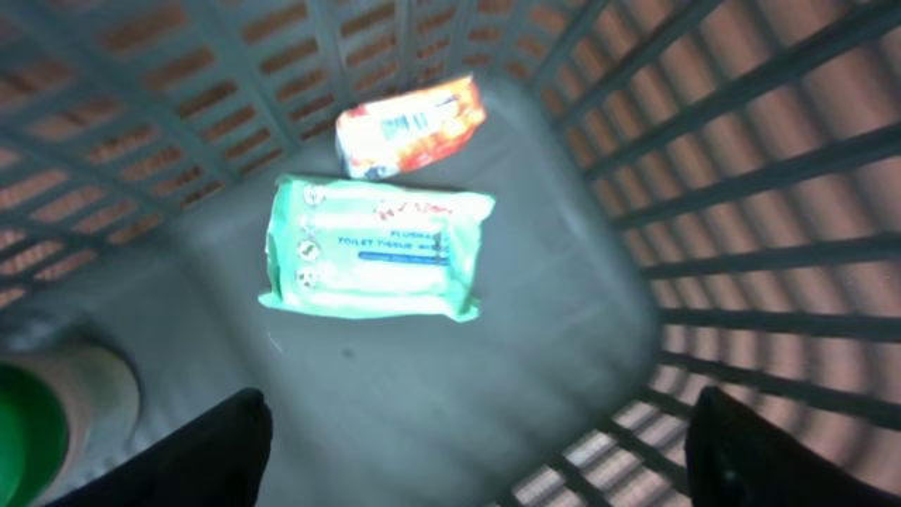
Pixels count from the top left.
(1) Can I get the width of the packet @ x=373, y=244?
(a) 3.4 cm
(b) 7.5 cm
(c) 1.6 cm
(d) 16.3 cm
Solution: (b) 7.5 cm
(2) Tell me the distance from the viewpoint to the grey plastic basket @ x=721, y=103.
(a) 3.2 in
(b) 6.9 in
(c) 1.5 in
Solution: (b) 6.9 in
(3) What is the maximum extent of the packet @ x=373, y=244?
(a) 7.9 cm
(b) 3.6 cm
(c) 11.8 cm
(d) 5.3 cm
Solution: (c) 11.8 cm
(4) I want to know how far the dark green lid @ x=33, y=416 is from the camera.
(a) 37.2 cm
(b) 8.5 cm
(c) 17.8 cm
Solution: (c) 17.8 cm
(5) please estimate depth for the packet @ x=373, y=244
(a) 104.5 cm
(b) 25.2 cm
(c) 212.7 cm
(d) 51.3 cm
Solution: (b) 25.2 cm
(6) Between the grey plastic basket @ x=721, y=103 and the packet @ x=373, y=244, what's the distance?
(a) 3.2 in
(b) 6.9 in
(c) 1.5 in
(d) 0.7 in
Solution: (b) 6.9 in
